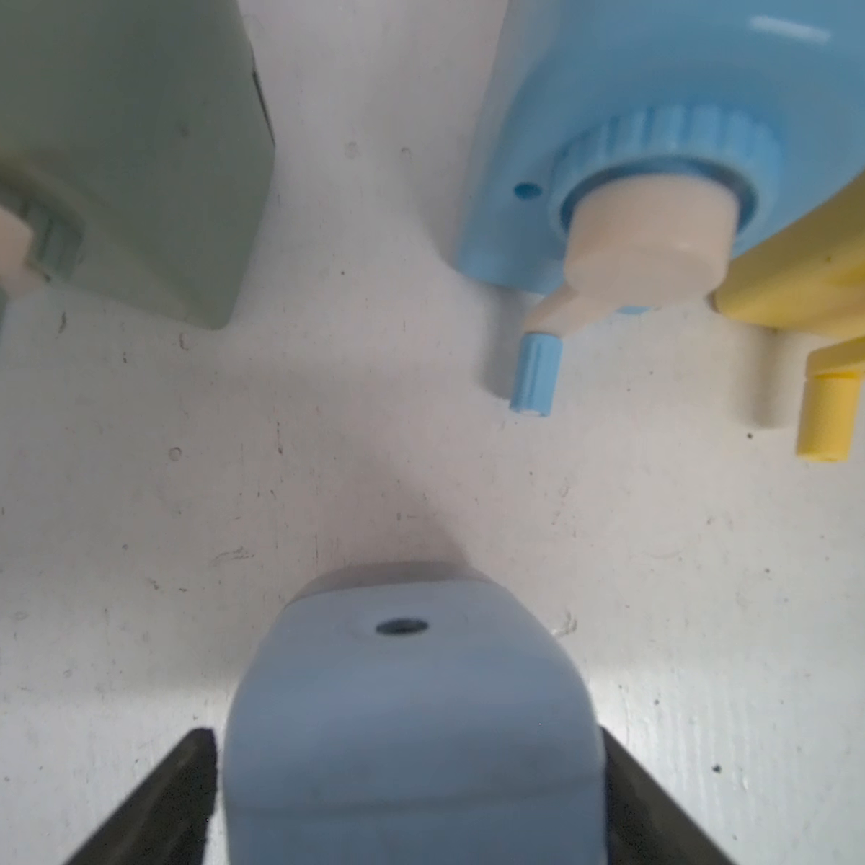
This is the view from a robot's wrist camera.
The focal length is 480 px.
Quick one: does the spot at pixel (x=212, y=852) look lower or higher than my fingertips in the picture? lower
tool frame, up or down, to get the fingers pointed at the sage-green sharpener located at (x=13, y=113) up
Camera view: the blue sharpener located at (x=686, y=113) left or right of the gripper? right
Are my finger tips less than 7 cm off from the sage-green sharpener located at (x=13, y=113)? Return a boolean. false
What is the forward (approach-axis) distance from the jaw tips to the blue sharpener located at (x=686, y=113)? 2.1 cm
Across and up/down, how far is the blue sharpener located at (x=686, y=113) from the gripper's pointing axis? right: 4.5 cm, up: 9.9 cm
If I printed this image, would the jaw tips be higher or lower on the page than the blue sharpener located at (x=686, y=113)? lower
